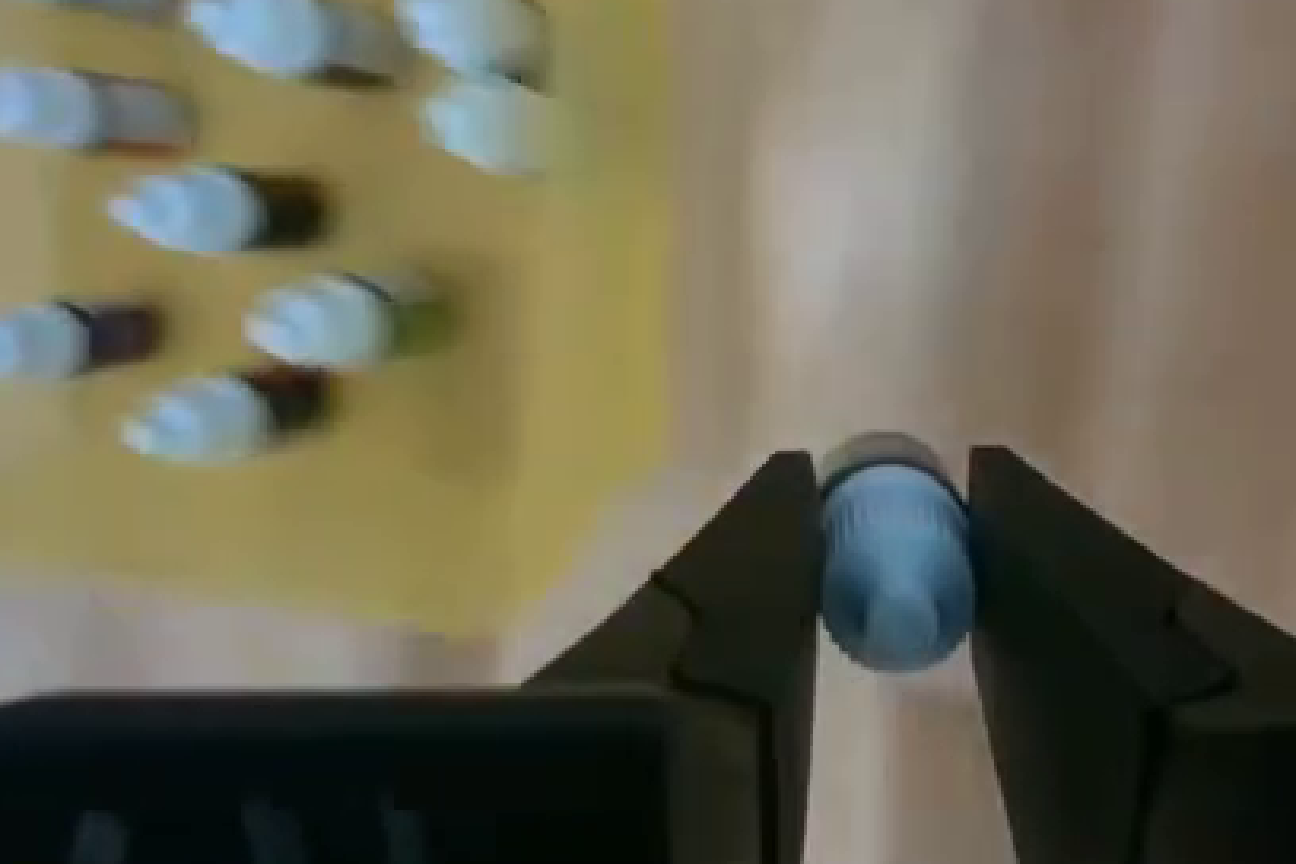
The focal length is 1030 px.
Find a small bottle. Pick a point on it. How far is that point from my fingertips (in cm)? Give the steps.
Where the fingertips would meet: at (902, 504), depth ≈ 11.0 cm
Small bottle: at (33, 106), depth ≈ 21.6 cm
Ahead = object depth - fingertip depth = 21.6 - 11.0 = 10.6 cm
Right of the fingertips ≈ -17.4 cm
Down from the fingertips ≈ -6.5 cm
Total distance = sqrt(ahead^2 + right^2 + down^2) = sqrt(10.6^2 + (-17.4)^2 + (-6.5)^2) = 21.4 cm
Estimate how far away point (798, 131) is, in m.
0.216
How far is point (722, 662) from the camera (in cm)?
6.3
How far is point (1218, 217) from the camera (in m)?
0.199
